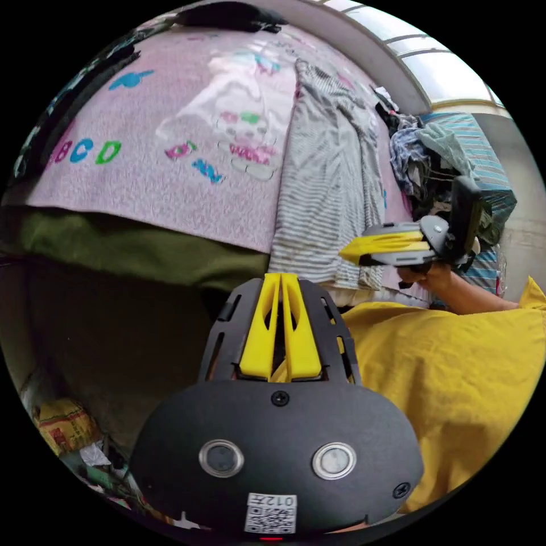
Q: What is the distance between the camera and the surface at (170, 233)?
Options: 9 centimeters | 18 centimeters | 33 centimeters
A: 18 centimeters
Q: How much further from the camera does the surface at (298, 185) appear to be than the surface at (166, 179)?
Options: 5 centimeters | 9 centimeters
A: 9 centimeters
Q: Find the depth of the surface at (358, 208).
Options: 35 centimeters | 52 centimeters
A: 35 centimeters
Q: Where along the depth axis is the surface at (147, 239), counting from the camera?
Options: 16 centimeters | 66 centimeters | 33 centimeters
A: 16 centimeters
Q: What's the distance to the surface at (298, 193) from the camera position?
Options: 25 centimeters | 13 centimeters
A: 25 centimeters
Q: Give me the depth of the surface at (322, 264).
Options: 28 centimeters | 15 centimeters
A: 28 centimeters
